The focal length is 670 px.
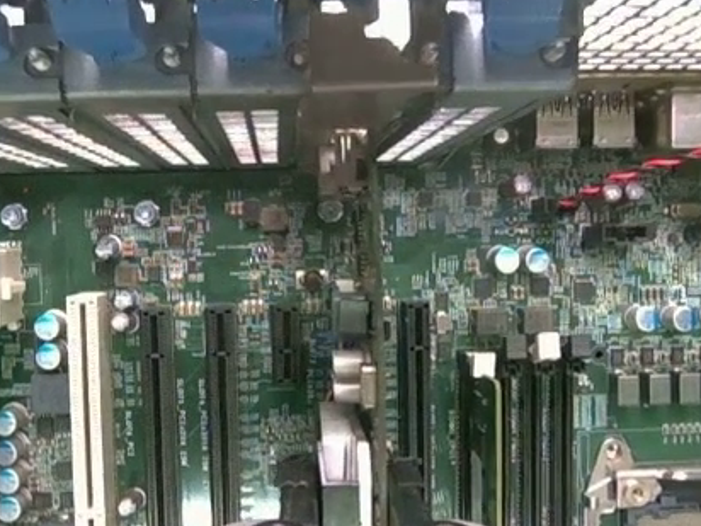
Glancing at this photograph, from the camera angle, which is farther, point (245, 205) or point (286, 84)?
point (245, 205)

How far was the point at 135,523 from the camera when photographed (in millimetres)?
209

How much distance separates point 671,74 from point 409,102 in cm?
10.4

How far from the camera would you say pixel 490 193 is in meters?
0.22

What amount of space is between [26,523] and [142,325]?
74 millimetres

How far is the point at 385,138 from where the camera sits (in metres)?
0.16

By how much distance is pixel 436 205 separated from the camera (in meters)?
0.22

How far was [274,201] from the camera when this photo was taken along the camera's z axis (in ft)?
0.70

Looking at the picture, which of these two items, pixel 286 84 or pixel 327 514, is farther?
pixel 327 514

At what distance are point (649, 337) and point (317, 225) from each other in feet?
0.38

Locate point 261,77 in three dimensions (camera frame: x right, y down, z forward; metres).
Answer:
(-0.014, -0.029, 0.106)

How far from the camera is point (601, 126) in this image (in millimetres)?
208

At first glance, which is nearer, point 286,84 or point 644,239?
point 286,84

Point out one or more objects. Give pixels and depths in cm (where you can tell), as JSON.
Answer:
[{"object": "silver bracket", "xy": [346, 75], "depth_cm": 10.8}, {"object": "blue retaining clips", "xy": [235, 5], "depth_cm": 9.2}, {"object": "gpu", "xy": [346, 407]}]

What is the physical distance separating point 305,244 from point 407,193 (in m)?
0.04

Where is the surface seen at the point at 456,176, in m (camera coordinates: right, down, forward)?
(0.034, -0.028, 0.219)

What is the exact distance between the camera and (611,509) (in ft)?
0.74

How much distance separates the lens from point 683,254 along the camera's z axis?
22.8cm
